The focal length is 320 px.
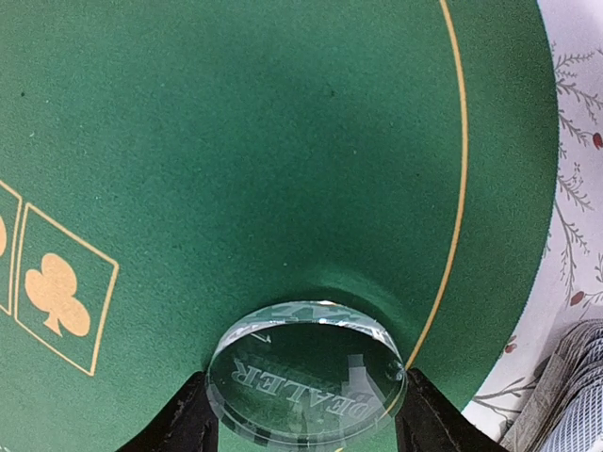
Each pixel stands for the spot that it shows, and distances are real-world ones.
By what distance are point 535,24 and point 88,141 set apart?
140 mm

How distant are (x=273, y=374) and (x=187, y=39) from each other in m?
0.095

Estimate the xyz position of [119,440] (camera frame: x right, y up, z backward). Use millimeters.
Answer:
(-83, -97, -106)

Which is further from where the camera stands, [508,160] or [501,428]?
[501,428]

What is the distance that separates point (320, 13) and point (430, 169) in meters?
0.050

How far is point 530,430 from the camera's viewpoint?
8.7 cm

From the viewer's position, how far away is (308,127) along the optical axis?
7.7 centimetres

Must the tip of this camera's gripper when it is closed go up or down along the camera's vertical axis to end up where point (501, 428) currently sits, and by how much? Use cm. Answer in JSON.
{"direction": "down", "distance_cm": 4.4}

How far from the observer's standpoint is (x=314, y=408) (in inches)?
3.46

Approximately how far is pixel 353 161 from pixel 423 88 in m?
0.027

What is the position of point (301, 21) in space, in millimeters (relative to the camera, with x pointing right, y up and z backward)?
(0, 51, -70)

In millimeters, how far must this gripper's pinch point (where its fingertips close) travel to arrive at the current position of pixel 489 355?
66

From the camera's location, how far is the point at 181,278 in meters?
0.086

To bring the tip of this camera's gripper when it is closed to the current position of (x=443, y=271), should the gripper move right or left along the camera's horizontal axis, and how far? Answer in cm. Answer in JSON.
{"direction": "right", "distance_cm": 3.9}

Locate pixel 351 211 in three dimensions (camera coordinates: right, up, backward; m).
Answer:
(0.013, 0.003, -0.082)

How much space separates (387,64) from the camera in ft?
0.240

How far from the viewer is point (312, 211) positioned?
0.269ft

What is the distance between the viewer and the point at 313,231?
0.083m

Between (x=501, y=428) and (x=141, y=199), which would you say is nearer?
(x=141, y=199)

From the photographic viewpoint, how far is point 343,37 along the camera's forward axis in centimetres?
7.1

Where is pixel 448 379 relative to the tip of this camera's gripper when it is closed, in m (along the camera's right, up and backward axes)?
(0.050, -0.002, -0.004)

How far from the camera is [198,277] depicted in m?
0.086

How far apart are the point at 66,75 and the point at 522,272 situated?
0.511 ft

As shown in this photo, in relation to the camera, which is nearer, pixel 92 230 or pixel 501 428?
pixel 92 230

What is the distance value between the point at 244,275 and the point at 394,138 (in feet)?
0.176
